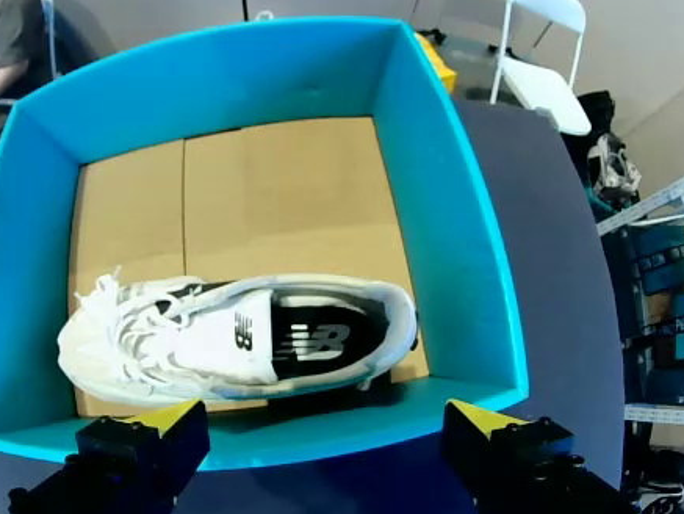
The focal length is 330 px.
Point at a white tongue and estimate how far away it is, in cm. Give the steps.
Location: (226, 342)
Edges: (221, 304), (226, 380)
Size in pixels = √((226 - 221)² + (380 - 304)²) = 76 px
Actual size ≈ 4.4 cm
Depth = focal length · actual size / size in pixels = 330 · 4.4 / 76 = 19.1 cm
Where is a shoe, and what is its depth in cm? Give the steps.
Location: (266, 337)
Edges: (237, 281), (237, 398)
Size in pixels = 398 - 281 = 117 px
Actual size ≈ 6.8 cm
Depth = focal length · actual size / size in pixels = 330 · 6.8 / 117 = 19.2 cm
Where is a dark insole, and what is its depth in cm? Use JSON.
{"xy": [315, 339], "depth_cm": 24.4}
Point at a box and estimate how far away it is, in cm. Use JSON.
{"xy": [229, 79], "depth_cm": 24.8}
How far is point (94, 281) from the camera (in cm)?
27.7
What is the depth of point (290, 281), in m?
0.20
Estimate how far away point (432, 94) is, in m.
0.20
